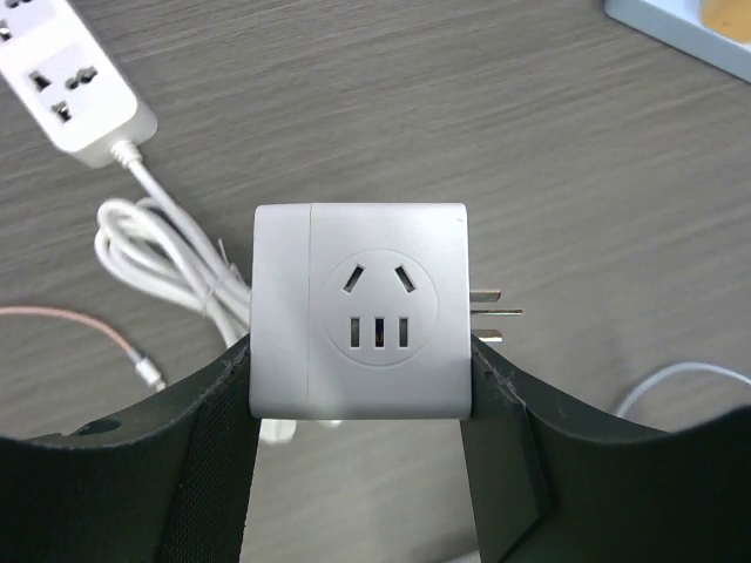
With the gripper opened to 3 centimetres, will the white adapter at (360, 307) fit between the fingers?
No
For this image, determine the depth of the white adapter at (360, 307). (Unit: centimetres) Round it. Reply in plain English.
In this image, the depth of the white adapter at (360, 307) is roughly 12 centimetres.
